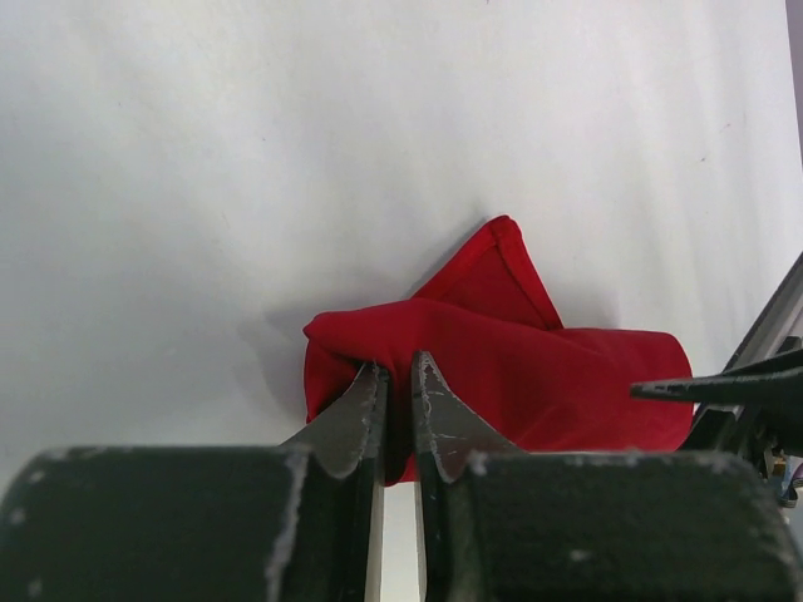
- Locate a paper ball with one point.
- I can't answer that: there isn't a paper ball in the photo.
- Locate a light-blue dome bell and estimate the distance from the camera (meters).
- I don't see any light-blue dome bell in this image.
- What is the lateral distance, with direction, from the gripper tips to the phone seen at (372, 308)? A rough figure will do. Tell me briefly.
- I can't spot any phone.
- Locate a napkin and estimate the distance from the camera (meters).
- (540, 376), 0.19 m
